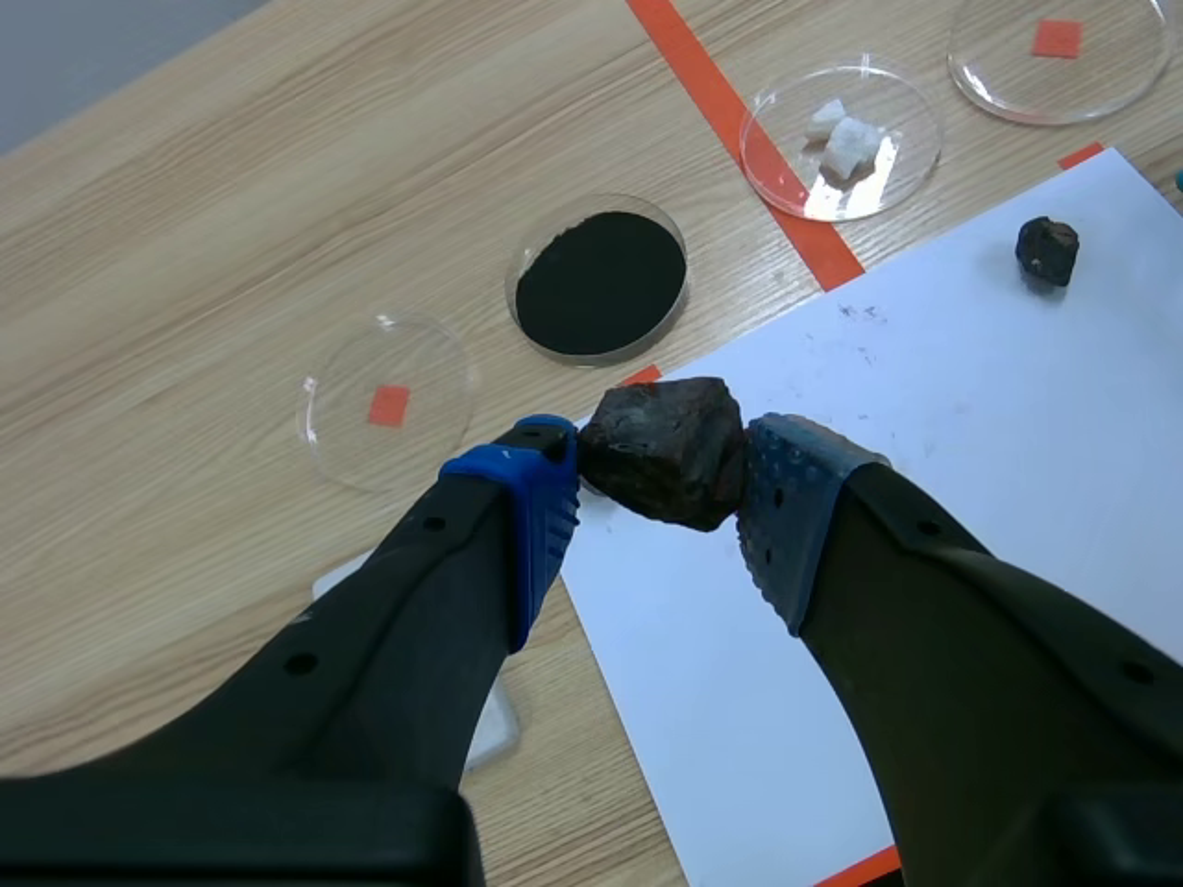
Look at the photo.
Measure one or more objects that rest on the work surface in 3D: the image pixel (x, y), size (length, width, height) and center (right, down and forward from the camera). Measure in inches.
- white plastic object: [843, 154], [1.0, 0.6, 0.6], [4.7, -5.3, 13.2] in

